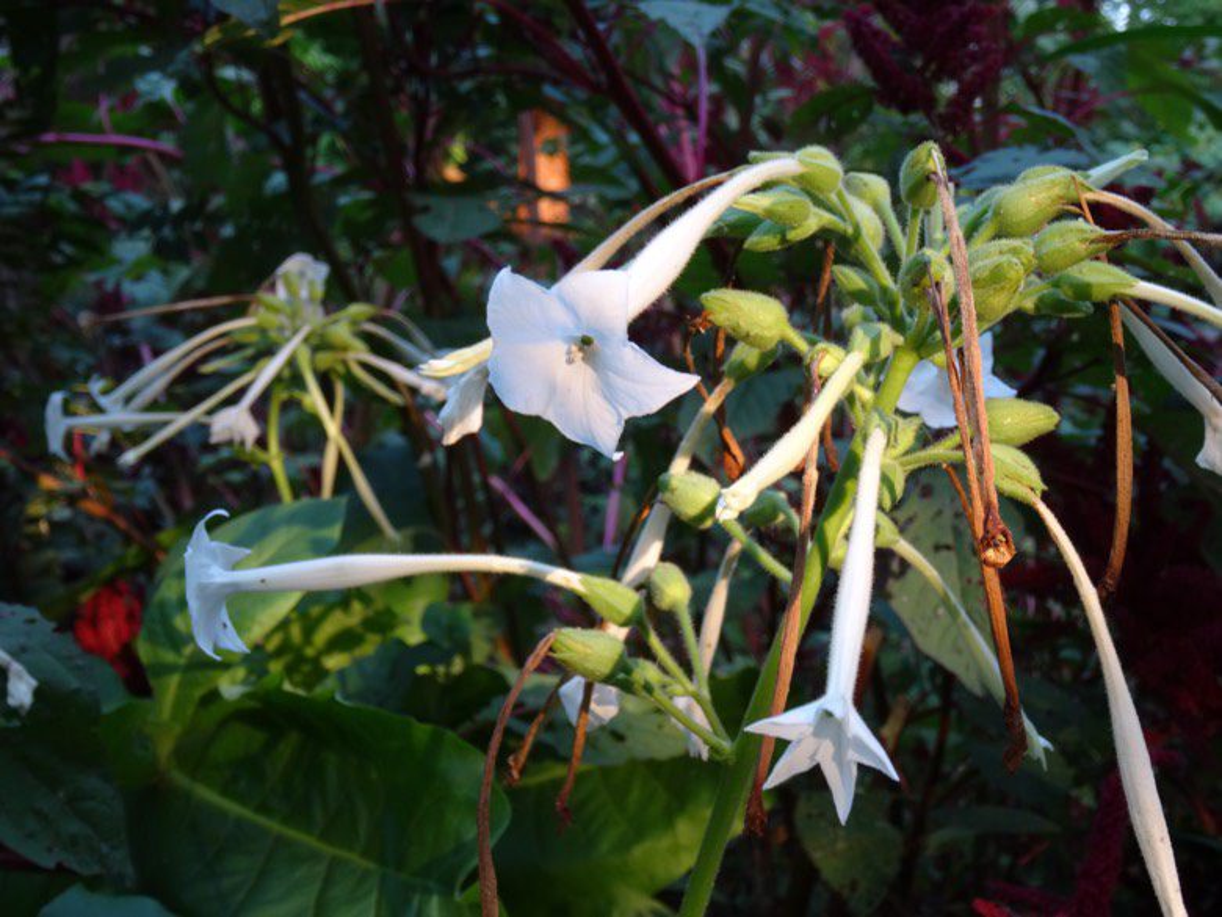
Query: Guess the length of the open white flower near <835, 707>.
Result: 7.1 cm.
Query: Next, the distance between the open white flower near <835, 707> and the green stem near <276, 447>.
Result: 35.6 cm.
Query: How broad is the green seed pod near <749, 317>?
Result: 1.1 cm.
Query: How long would the green seed pod near <749, 317> be if I held it up to a ruler?
Result: 2.2 cm.
Query: I'd like to know the width of the white flower petal near <527, 312>.
Result: 1.9 cm.
